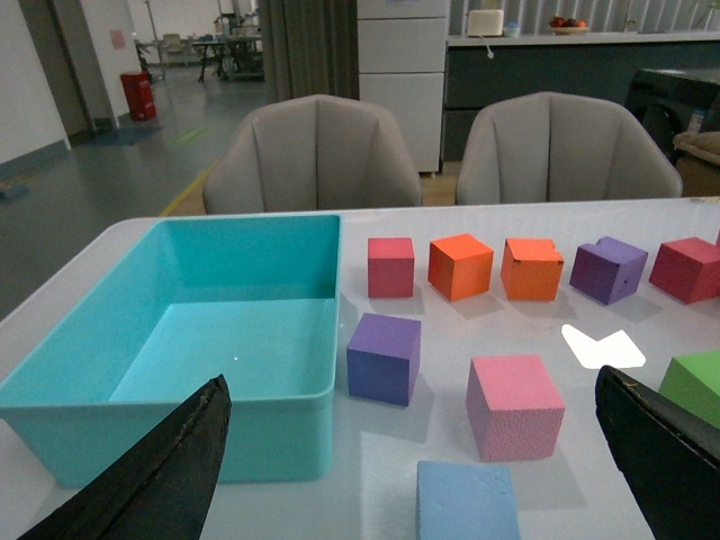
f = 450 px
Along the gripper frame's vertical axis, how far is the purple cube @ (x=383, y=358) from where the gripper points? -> It's 19.1 centimeters down.
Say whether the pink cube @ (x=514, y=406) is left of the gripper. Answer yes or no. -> no
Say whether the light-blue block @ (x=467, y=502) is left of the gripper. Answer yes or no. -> no
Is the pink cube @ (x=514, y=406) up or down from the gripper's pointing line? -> For pointing at the pink cube @ (x=514, y=406), the required vertical shift in the gripper's frame is down.
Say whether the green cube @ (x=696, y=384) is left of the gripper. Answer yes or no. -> no
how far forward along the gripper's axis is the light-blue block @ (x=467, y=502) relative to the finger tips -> I'd say 9.1 centimeters.
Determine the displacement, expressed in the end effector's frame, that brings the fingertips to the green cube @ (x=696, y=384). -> Move 26.5 centimeters right, 18.7 centimeters down and 19.1 centimeters forward.
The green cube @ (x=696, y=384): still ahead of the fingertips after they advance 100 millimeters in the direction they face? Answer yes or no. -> yes
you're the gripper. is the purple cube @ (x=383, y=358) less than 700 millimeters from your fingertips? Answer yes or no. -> yes
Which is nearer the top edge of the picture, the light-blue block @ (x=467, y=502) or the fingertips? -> The fingertips are closer to the top edge than the light-blue block @ (x=467, y=502).
